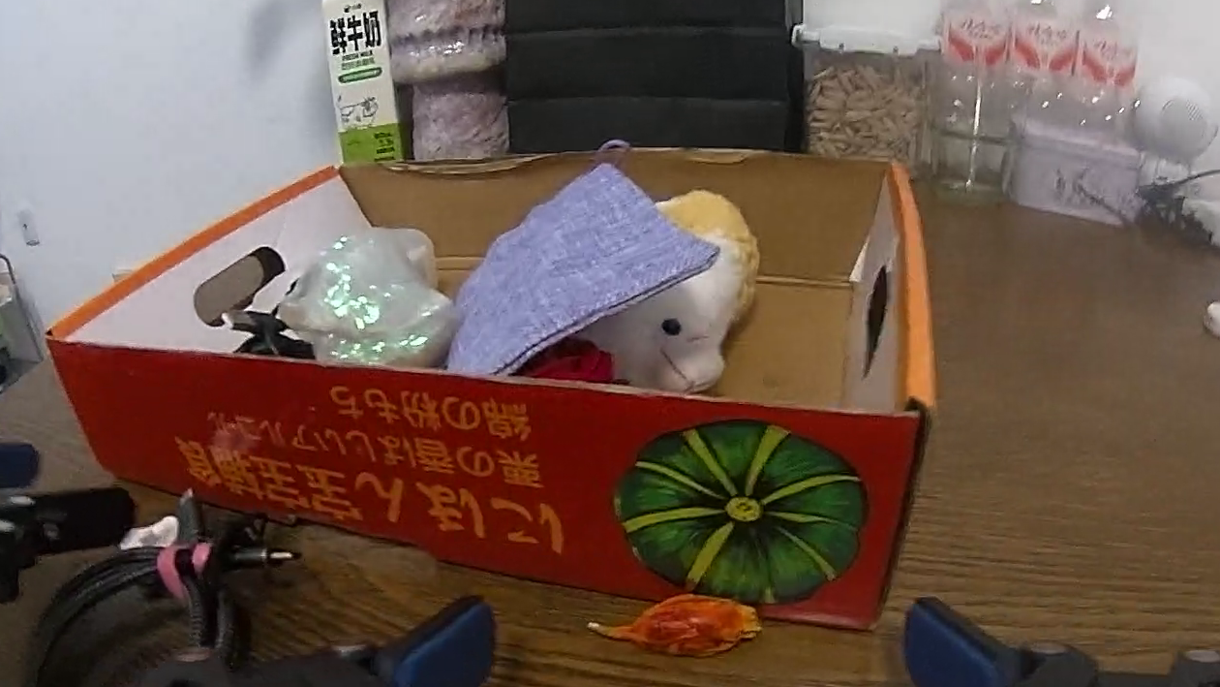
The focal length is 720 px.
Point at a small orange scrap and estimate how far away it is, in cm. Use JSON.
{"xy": [688, 625], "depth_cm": 17.8}
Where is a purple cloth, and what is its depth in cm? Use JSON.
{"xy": [596, 249], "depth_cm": 23.2}
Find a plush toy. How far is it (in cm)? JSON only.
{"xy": [666, 341], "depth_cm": 25.1}
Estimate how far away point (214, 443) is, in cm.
20.0
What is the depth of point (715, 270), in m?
0.270
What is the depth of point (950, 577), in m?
0.205
